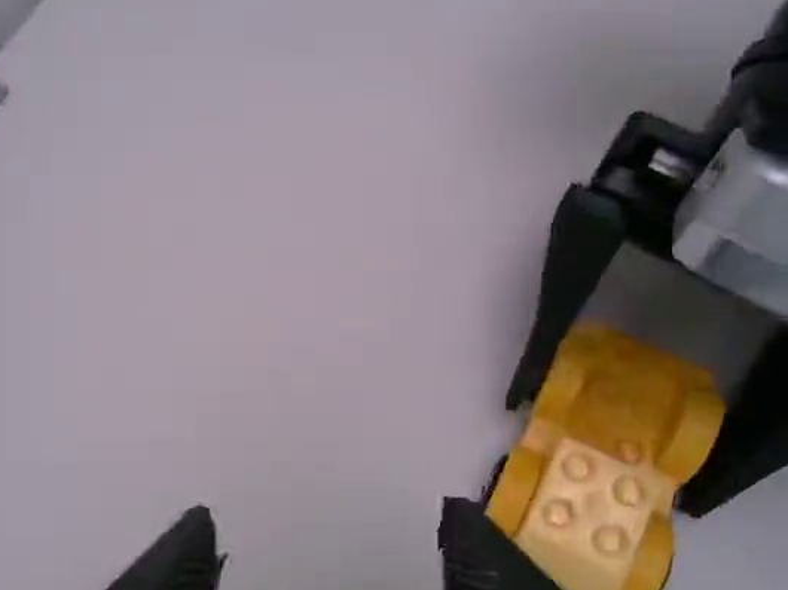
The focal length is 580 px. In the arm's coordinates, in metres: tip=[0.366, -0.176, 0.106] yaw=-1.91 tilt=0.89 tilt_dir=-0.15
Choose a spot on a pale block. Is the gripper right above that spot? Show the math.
Pale block: at (591, 510)
Going straight down, the gripper lands at: (415, 556)
Offset right in the picture ~ 0.059 m
Offset up in the picture ~ 0.011 m
Picture right, in the arm's axes = (cos(yaw), sin(yaw)) = (cos(-1.91), sin(-1.91)) = (-0.333, -0.943)
Picture up, in the arm's axes = (-sin(yaw), cos(yaw)) = (0.943, -0.333)
Move = offset right * picture right + offset up * picture up = 0.059 * (-0.333, -0.943) + 0.011 * (0.943, -0.333) = (-0.009, -0.059) m
Goal = tip + move = (0.366, -0.176) + (-0.009, -0.059) = (0.357, -0.235) m
Length of the move = sqrt((-0.009)**2 + (-0.059)**2) = 0.060 m
Lined up (within 0.02 m)? 0.060 >= 0.02, so no
